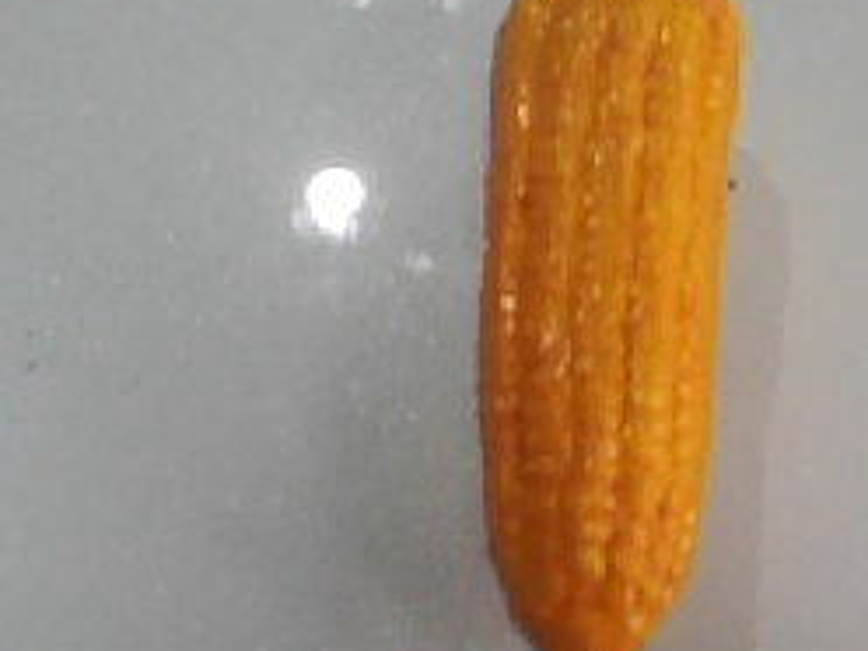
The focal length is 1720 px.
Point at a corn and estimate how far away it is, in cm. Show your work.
Location: (621, 36)
Opposite edges: (483, 303), (717, 318)
Size in the image = sqrt((717 - 483)**2 + (318 - 303)**2) = 234 px
Real size ~ 4.1 cm
Depth = focal length * real size / size in the image = 1720 * 4.1 / 234 = 30.1 cm
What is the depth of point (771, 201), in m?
0.344
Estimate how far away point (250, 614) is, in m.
0.317
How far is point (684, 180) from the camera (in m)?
0.301
